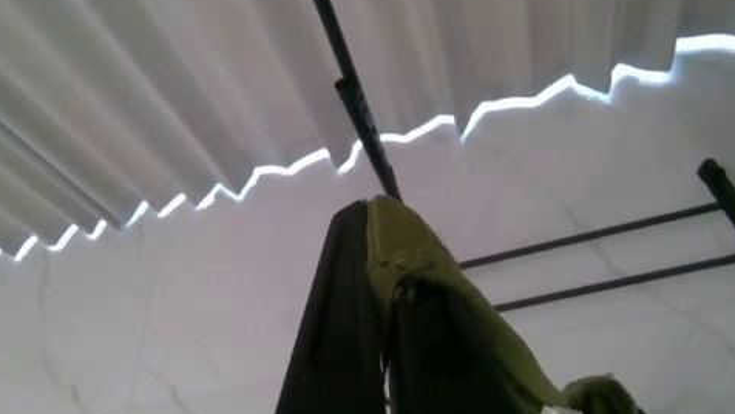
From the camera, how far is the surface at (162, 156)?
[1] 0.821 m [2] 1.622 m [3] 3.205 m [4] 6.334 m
[2] 1.622 m

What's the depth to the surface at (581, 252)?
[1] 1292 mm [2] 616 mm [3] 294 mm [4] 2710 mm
[1] 1292 mm

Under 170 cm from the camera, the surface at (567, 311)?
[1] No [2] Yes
[2] Yes

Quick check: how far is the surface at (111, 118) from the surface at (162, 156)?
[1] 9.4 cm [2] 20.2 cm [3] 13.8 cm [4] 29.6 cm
[2] 20.2 cm

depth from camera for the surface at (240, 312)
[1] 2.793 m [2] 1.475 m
[2] 1.475 m

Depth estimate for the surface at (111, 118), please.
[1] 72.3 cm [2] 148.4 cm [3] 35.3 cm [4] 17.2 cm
[2] 148.4 cm

